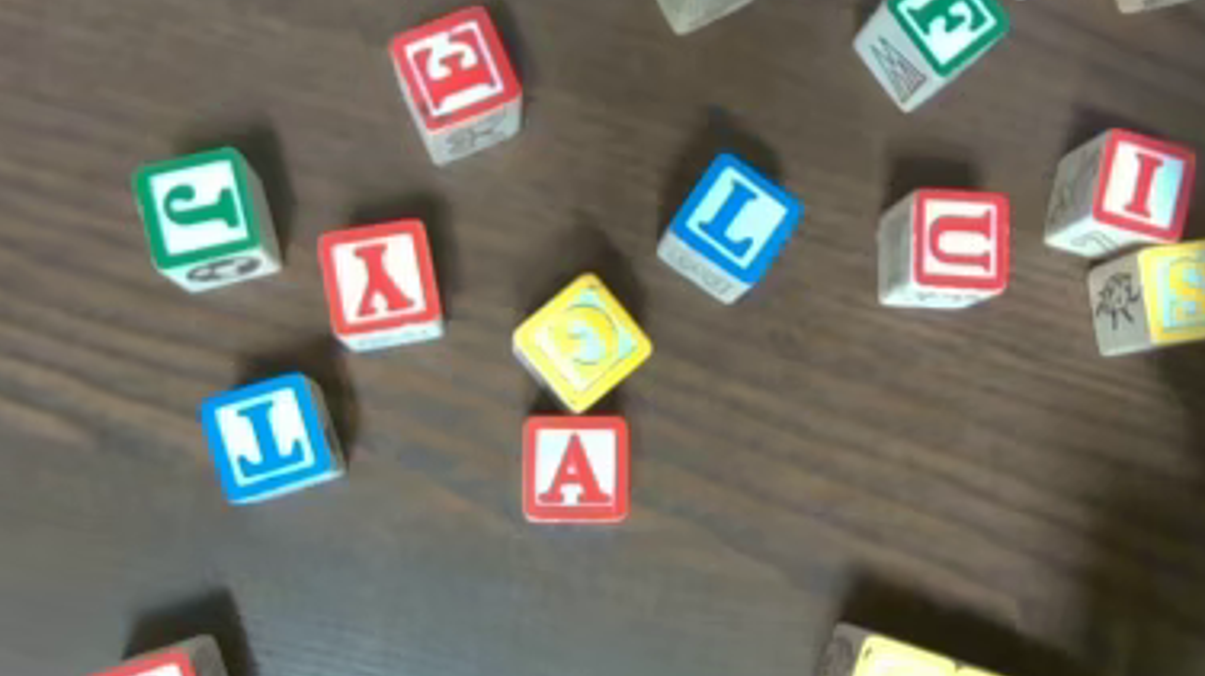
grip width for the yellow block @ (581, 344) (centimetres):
3.2
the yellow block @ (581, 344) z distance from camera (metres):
0.304
